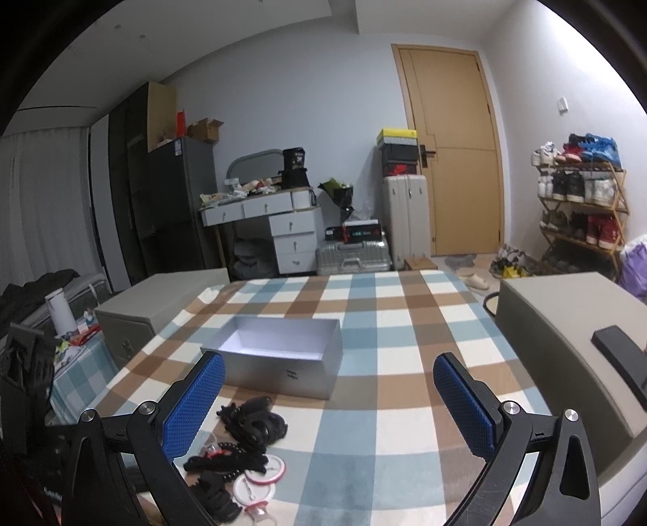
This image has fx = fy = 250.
1. Distance of the door at <457, 153> from the lens, in metres? Return JSON.
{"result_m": 1.82}
2. Give the range difference of the spot at pixel <423, 294> relative to the spot at pixel <349, 401>. (Unit: metres) Return JSON.
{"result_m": 0.25}
3. how far between the spot at pixel <423, 294> and the spot at pixel <349, 401>
(Unit: metres) Return JSON.
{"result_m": 0.33}
4. What's the depth to the spot at pixel <527, 236>, in metres? Return JSON.
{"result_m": 1.66}
5. Which one is less deep in the scene, the spot at pixel <301, 237> or the spot at pixel <394, 407>? Return JSON.
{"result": "spot at pixel <394, 407>"}
6. Distance between the spot at pixel <301, 237> and the door at <457, 153> please
(Unit: metres) Return JSON.
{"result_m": 1.58}
